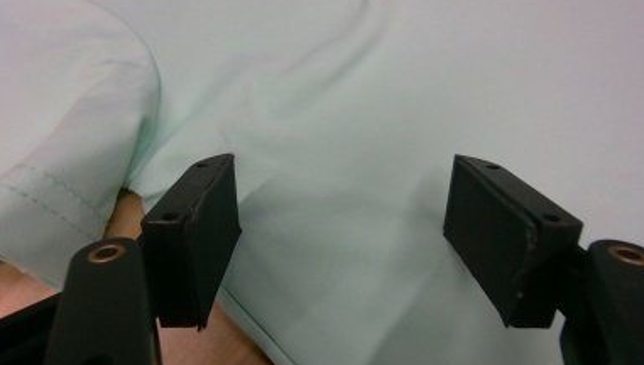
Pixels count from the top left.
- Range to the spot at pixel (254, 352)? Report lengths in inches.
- approx. 5.0 inches
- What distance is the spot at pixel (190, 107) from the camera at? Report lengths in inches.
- approx. 6.3 inches
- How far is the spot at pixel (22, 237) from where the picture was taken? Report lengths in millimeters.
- approx. 103 millimeters
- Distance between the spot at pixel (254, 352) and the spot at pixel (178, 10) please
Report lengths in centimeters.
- approx. 15.9 centimeters
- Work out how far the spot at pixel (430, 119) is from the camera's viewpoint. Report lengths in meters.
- approx. 0.157 meters
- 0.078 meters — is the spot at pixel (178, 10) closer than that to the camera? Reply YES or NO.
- NO
